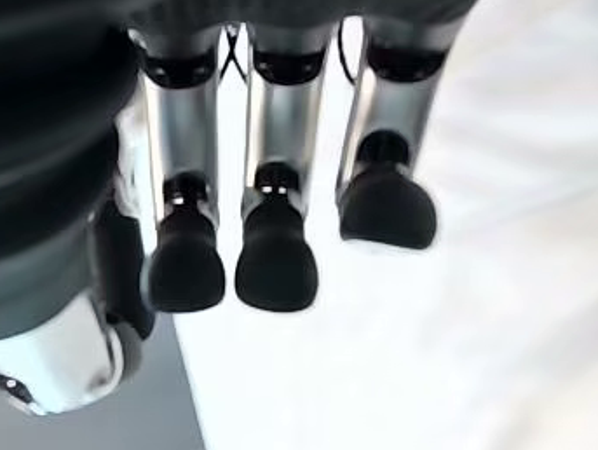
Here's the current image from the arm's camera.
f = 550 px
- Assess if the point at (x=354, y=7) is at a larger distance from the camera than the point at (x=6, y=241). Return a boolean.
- True
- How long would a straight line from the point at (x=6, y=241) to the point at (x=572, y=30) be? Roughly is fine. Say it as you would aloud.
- Eighteen centimetres
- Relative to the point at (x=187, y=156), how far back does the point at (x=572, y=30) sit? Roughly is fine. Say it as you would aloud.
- Seven centimetres
